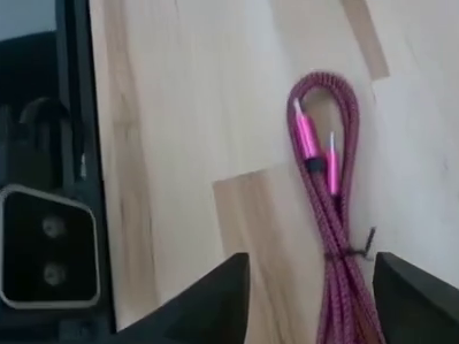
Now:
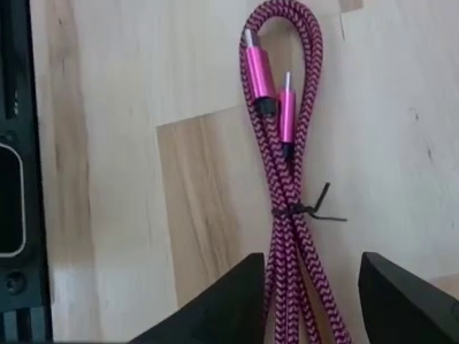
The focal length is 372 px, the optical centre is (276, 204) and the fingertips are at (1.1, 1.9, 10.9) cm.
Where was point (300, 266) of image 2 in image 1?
[356, 305]
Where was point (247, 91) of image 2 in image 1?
[298, 152]
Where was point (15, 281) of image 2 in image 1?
[87, 329]
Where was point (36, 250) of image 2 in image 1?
[105, 297]
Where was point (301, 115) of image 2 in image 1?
[344, 167]
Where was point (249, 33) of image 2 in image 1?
[297, 102]
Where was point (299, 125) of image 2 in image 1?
[343, 176]
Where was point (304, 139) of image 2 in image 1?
[348, 188]
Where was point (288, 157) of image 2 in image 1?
[336, 205]
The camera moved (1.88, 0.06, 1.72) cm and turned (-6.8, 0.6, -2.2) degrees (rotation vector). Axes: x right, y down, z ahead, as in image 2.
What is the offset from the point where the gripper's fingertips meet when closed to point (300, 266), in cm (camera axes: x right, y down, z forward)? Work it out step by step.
Match in image 1: (356, 305)
Lens distortion: small
With the camera's turn undone = (356, 305) rotated by (6.8, -0.6, 2.2) degrees = (347, 262)
Parallax in x = 347 - 300 = 47 px
Pixels from centre = 347 - 276 = 71 px
Depth = (focal length * move right - pixels from centre * move ahead) / parallax = (372 * 1.88 - 71 * 1.72) / 47 = (699.36 - 122.12) / 47 = 577.24 / 47 = 12.3 cm
Right of the camera = (x - centre x) * depth / focal length = (300 - 276) * 12.3 / 372 = 0.8 cm
Down from the camera = (y - centre y) * depth / focal length = (266 - 204) * 12.3 / 372 = 2.1 cm
From the fingertips = (right, down, depth) - fingertips = (0.8, 2.1, 12.3) - (1.1, 1.9, 10.9) = (-0.3, 0.2, 1.4) cm
Between the fingers? maybe
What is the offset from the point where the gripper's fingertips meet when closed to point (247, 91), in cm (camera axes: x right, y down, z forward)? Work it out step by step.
Match in image 1: (298, 152)
Lens distortion: small
With the camera's turn undone = (298, 152) rotated by (6.8, -0.6, 2.2) degrees = (297, 107)
Parallax in x = 297 - 247 = 50 px
Pixels from centre = 297 - 276 = 21 px
Depth = (focal length * move right - pixels from centre * move ahead) / parallax = (372 * 1.88 - 21 * 1.72) / 50 = (699.36 - 36.12) / 50 = 663.24 / 50 = 13.3 cm
Right of the camera = (x - centre x) * depth / focal length = (247 - 276) * 13.3 / 372 = -1.0 cm
Down from the camera = (y - centre y) * depth / focal length = (91 - 204) * 13.3 / 372 = -4.0 cm
From the fingertips = (right, down, depth) - fingertips = (-1.0, -4.0, 13.3) - (1.1, 1.9, 10.9) = (-2.1, -5.9, 2.4) cm
Between the fingers? no
